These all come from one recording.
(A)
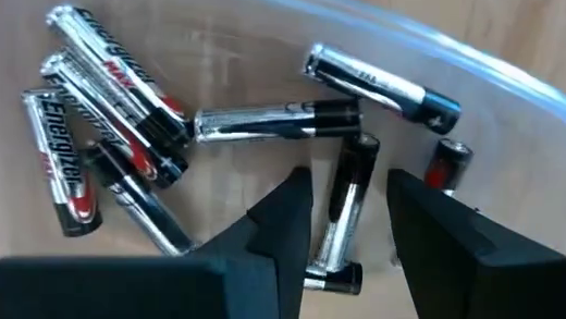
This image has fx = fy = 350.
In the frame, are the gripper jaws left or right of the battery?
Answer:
right
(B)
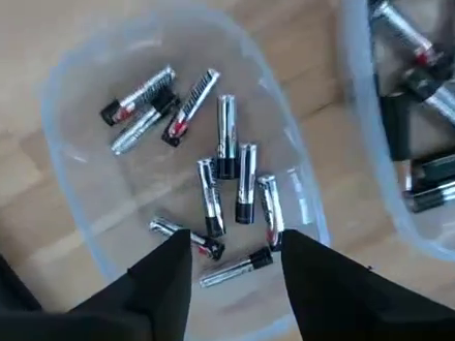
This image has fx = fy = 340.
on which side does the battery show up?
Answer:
left
